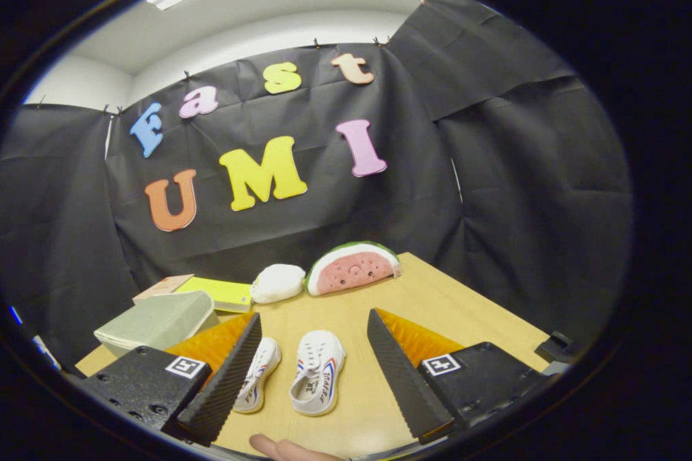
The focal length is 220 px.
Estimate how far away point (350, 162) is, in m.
0.893
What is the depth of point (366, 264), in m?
0.619
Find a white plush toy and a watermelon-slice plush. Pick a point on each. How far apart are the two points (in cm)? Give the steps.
White plush toy: at (277, 284), depth ≈ 62.8 cm
Watermelon-slice plush: at (358, 263), depth ≈ 62.0 cm
Gap across the image ≈ 25.3 cm
Depth gap = 62.8 − 62.0 = 0.8 cm
Total distance = √(gap across the image² + depth gap²) = √(25.3² + 0.8²) = 25.3 cm
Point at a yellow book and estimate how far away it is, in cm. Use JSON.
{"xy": [229, 293], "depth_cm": 62.2}
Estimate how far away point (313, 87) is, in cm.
84.4
